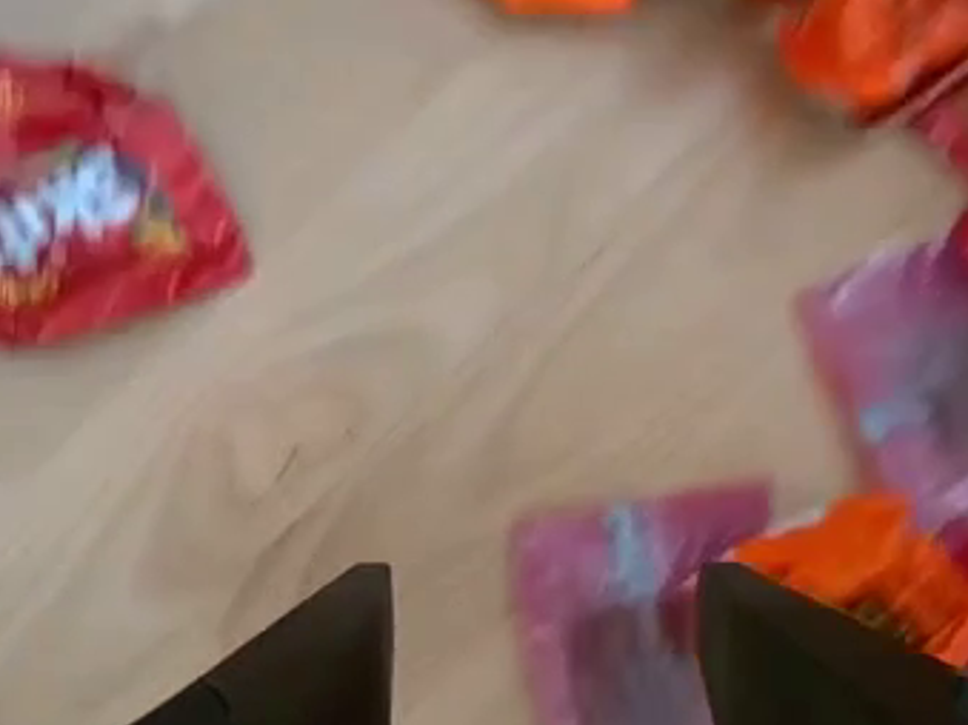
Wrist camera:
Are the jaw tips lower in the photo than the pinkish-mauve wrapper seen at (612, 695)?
no
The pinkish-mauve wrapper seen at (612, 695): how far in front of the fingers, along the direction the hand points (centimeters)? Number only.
8.1
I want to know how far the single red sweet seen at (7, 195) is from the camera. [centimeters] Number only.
17.5
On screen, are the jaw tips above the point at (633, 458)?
no
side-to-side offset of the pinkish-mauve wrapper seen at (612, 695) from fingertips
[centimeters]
2.5 to the right
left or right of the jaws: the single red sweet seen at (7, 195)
left
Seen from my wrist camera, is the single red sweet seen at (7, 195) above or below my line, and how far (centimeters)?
4.1 up
